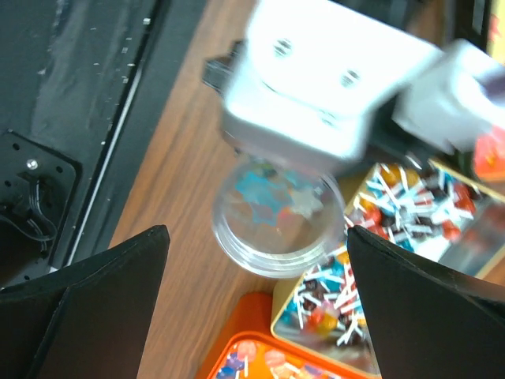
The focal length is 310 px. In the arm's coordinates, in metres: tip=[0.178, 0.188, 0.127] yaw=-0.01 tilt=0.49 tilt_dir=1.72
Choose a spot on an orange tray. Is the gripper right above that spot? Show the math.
Orange tray: pixel (245, 351)
Spot straight below the gripper: (263, 194)
Gap right in the picture ≈ -0.023 m
Gap up in the picture ≈ -0.216 m
Picture right, in the arm's axes = (cos(yaw), sin(yaw)) = (cos(-0.01), sin(-0.01)) = (1.000, -0.010)
Picture up, in the arm's axes = (-sin(yaw), cos(yaw)) = (0.010, 1.000)
Move = gap right × picture right + gap up × picture up = -0.023 × (1.000, -0.010) + (-0.216) × (0.010, 1.000) = (-0.025, -0.216) m
New position = tip + move = (0.178, 0.188) + (-0.025, -0.216) = (0.153, -0.028) m
Distance to move = √((-0.025)² + (-0.216)²) = 0.217 m
Lined up (within 0.02 m)? 0.217 ≥ 0.02, so no
